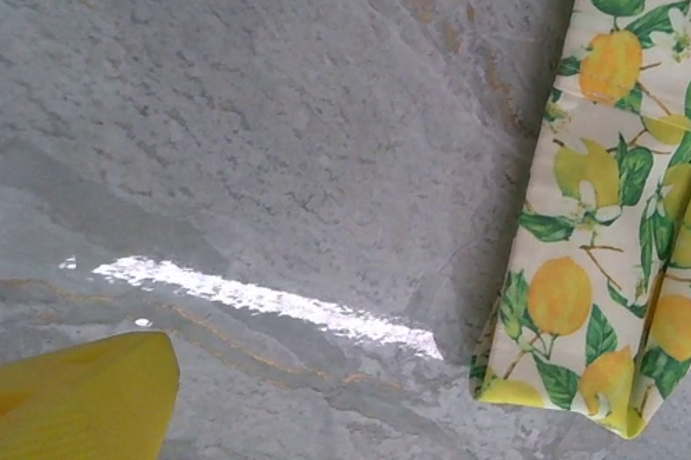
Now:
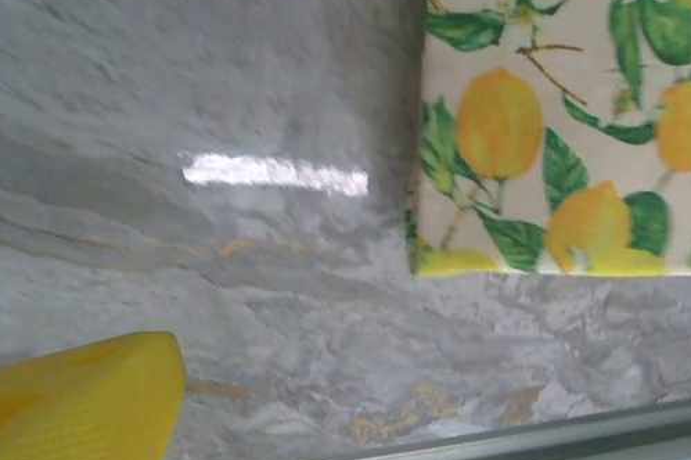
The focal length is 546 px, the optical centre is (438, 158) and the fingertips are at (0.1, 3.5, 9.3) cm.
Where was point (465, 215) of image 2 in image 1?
[524, 356]
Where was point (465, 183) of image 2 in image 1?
[529, 333]
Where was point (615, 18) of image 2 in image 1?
[642, 229]
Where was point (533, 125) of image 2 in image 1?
[585, 300]
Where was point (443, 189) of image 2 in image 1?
[512, 334]
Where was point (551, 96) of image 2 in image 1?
[600, 281]
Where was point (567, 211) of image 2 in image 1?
[598, 365]
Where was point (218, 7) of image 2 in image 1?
[396, 214]
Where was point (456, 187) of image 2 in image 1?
[521, 335]
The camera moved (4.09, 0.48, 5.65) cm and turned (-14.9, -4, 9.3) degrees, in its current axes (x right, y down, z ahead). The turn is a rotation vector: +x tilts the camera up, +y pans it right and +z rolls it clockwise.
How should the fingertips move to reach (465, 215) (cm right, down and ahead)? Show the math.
Match in image 1: (524, 356)
Lens distortion: small
With the camera's turn undone = (524, 356) rotated by (14.9, 4, -9.3) degrees = (576, 190)
Shift in x = 576 - 465 = 111 px
Pixels from centre = 576 - 438 = 138 px
Depth = (focal length × move right - pixels from centre × move ahead) / shift = (546 × 4.09 - 138 × 5.65) / 111 = (2233.14 - 779.7) / 111 = 1453.44 / 111 = 13.1 cm
Right of the camera = (x - centre x) × depth / focal length = (465 - 438) × 13.1 / 546 = 0.6 cm
Down from the camera = (y - centre y) × depth / focal length = (215 - 158) × 13.1 / 546 = 1.4 cm
From the fingertips = (right, down, depth) - fingertips = (0.6, 1.4, 13.1) - (0.1, 3.5, 9.3) = (0.5, -2.1, 3.8) cm
Between the fingers? no
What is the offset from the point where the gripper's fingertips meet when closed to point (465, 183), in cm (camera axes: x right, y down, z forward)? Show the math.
Match in image 1: (529, 333)
Lens distortion: small
With the camera's turn undone = (529, 333) rotated by (14.9, 4, -9.3) degrees = (579, 168)
Shift in x = 579 - 465 = 114 px
Pixels from centre = 579 - 438 = 141 px
Depth = (focal length × move right - pixels from centre × move ahead) / shift = (546 × 4.09 - 141 × 5.65) / 114 = (2233.14 - 796.65) / 114 = 1436.49 / 114 = 12.6 cm
Right of the camera = (x - centre x) × depth / focal length = (465 - 438) × 12.6 / 546 = 0.6 cm
Down from the camera = (y - centre y) × depth / focal length = (183 - 158) × 12.6 / 546 = 0.6 cm
From the fingertips = (right, down, depth) - fingertips = (0.6, 0.6, 12.6) - (0.1, 3.5, 9.3) = (0.5, -2.9, 3.3) cm
Between the fingers? no
